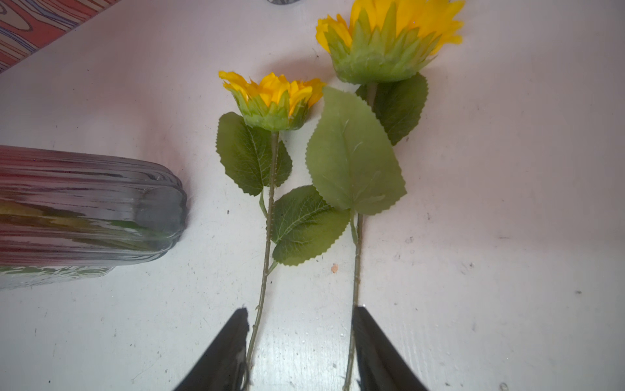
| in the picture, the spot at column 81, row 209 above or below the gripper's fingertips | Above. |
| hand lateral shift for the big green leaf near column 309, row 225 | Right: 0.005 m. |
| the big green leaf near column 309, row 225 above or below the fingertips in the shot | Above. |
